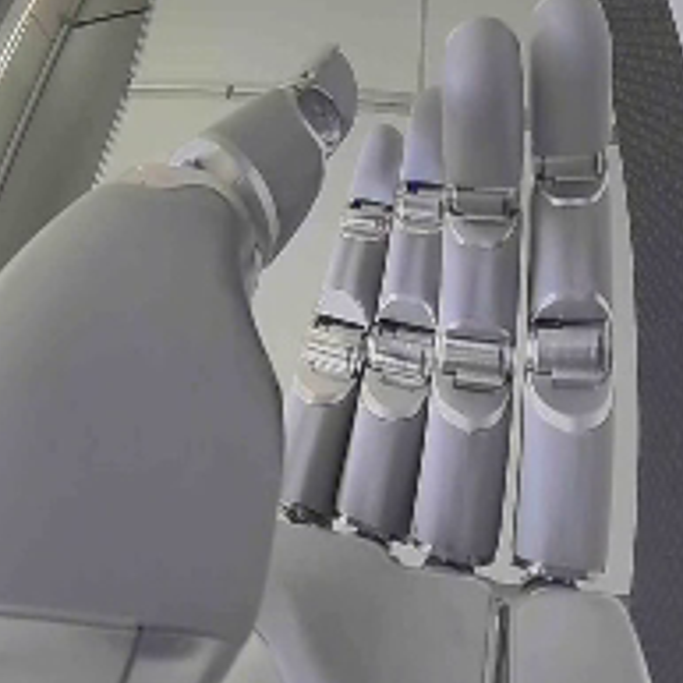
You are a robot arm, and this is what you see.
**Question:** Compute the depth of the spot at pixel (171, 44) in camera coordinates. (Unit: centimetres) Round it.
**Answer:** Around 138 centimetres.

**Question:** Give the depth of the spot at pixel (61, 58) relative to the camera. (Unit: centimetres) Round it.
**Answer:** Around 176 centimetres.

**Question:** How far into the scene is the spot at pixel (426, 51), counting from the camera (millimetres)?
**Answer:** Around 1219 millimetres.

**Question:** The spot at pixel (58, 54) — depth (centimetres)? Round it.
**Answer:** Around 177 centimetres.

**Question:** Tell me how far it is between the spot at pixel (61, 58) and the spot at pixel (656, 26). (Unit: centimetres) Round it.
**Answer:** Around 226 centimetres.

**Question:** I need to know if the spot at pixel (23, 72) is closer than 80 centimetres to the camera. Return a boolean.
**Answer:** False

